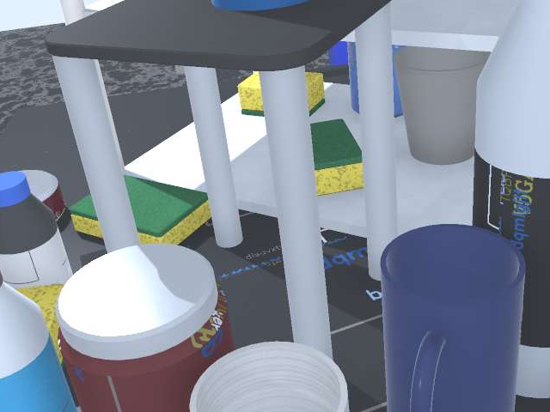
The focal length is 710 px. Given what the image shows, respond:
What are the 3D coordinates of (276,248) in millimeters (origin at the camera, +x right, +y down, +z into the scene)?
(1, 36, 597)

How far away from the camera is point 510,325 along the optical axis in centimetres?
34.9

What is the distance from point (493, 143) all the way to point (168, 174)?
0.417 meters

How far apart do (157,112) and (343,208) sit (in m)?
0.367

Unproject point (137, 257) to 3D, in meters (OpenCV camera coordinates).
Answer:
(-0.075, 0.028, 0.386)

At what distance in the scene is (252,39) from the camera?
14.39 inches

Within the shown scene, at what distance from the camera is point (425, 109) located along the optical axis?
63.8 cm

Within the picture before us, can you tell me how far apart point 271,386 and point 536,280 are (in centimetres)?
15.4

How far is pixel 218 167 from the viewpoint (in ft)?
1.865

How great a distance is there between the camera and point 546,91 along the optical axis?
334 millimetres

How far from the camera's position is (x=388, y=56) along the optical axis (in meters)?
0.456

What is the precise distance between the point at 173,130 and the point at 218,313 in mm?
511

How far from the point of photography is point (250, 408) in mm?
366

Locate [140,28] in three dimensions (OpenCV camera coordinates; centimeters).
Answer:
(-7.8, -10.3, 41.0)

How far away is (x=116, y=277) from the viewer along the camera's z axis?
1.217ft

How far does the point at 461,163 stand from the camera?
0.668 m

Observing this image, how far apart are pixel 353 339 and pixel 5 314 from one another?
23.1 centimetres

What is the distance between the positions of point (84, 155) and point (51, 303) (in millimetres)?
119
